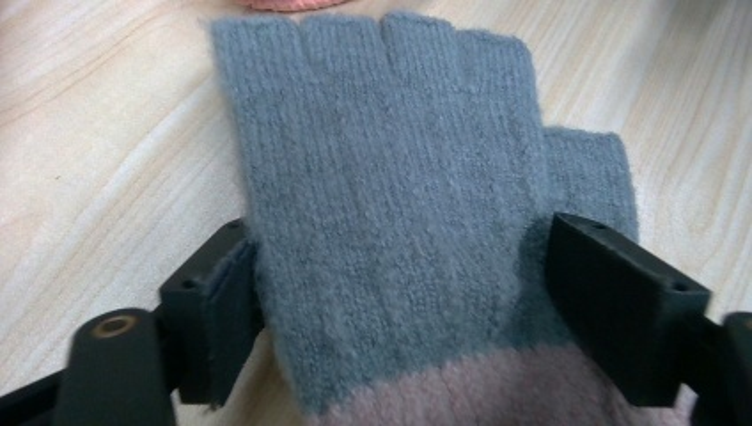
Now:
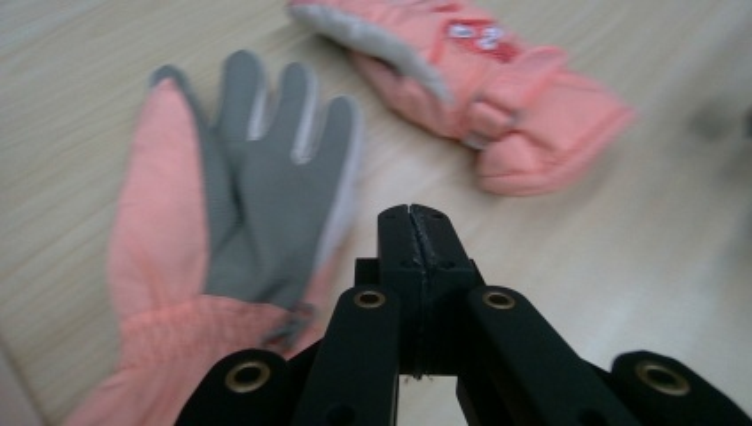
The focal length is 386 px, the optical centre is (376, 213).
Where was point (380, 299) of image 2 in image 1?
on the gripper
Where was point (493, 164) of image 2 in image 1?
out of view
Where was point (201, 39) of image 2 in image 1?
out of view
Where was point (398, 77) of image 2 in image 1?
out of view
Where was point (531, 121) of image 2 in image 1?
out of view
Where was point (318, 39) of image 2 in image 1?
out of view
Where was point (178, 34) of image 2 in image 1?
out of view
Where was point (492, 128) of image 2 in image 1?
out of view
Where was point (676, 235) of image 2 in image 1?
[565, 31]
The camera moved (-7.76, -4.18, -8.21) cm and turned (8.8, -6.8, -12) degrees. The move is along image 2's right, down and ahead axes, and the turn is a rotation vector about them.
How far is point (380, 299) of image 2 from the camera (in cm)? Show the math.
Same point in image 1: it moves with the camera, so can't triangulate
Depth by eye ≈ 7.3 cm
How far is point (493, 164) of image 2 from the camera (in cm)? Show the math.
Same point in image 1: out of view, so can't triangulate
Depth by eye ≈ 20.3 cm
